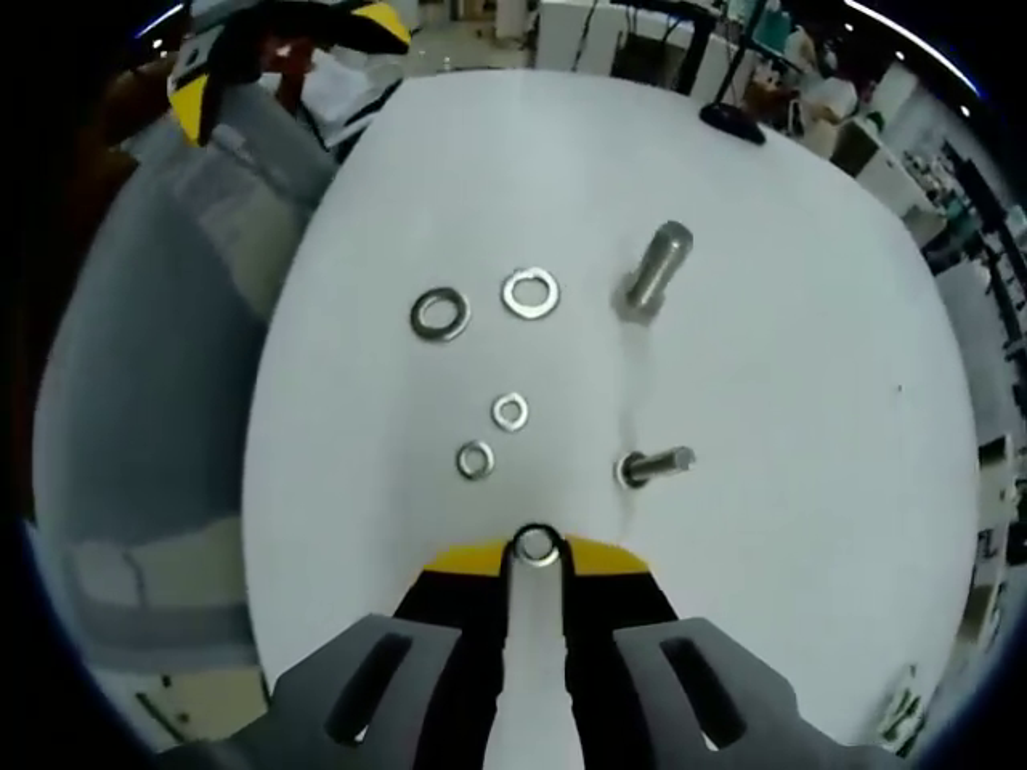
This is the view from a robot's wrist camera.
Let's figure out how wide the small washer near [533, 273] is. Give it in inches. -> 1.3 inches or so.
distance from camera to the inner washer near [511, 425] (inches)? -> The camera is 6.9 inches from the inner washer near [511, 425].
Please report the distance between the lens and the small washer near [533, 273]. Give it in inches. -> Around 8.0 inches.
